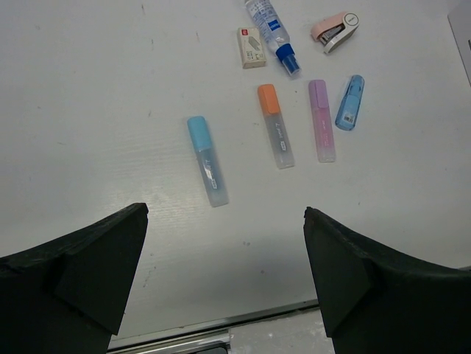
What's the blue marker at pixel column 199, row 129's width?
2.4 centimetres
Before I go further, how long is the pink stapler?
6.0 centimetres
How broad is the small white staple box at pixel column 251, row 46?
3.2 centimetres
